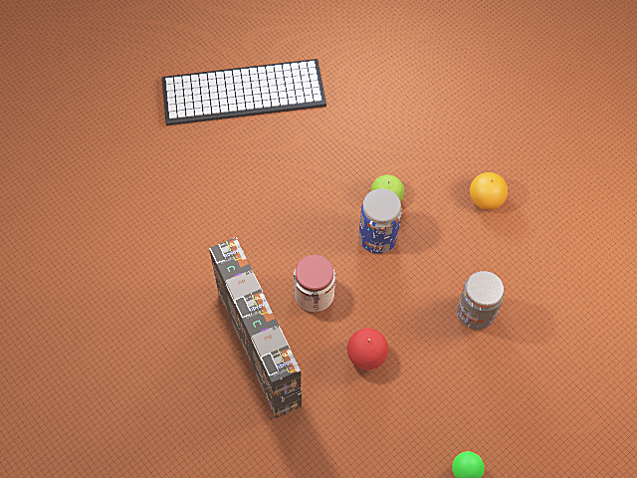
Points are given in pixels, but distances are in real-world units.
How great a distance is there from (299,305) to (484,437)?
43.7 centimetres

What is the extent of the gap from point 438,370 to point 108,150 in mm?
853

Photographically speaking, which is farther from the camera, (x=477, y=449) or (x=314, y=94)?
(x=314, y=94)

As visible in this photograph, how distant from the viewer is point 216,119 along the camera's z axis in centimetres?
206.8

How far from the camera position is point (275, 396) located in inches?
64.72

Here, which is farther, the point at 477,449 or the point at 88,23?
the point at 88,23

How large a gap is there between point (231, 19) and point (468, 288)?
2.981 ft

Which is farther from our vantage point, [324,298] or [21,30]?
[21,30]

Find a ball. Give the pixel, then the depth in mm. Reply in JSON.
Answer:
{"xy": [468, 465], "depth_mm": 1653}

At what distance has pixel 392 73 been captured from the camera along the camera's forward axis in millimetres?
2139

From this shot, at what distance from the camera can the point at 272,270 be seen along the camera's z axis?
1.897m

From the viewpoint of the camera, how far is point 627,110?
2.094m

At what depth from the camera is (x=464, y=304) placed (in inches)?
70.08

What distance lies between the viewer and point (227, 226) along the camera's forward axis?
76.56 inches

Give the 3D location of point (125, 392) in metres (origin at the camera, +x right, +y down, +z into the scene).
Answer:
(-0.366, 0.292, 1.771)

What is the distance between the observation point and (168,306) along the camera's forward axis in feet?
6.094

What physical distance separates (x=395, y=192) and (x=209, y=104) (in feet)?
1.561

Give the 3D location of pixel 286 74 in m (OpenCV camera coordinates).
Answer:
(-0.073, -0.374, 2.114)
